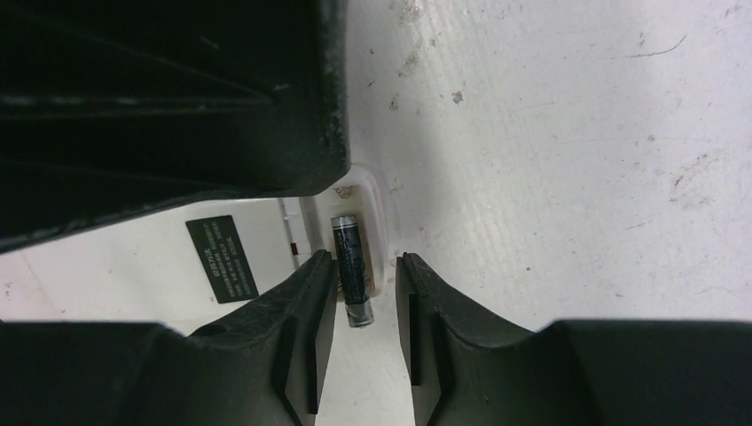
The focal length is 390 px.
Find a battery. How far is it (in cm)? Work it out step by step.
Pixel: (348, 244)
Endpoints: (343, 217), (361, 326)
Apparent size = sqrt((361 - 343)^2 + (326 - 217)^2) = 110 px
Physical size: about 4.2 cm
Depth = focal length * physical size / apparent size = 390 * 4.2 / 110 = 14.9 cm
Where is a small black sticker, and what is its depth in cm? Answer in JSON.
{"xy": [212, 231], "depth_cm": 13.7}
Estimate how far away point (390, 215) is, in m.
0.156
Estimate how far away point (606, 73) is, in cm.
13.3
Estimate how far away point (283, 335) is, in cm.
7.2
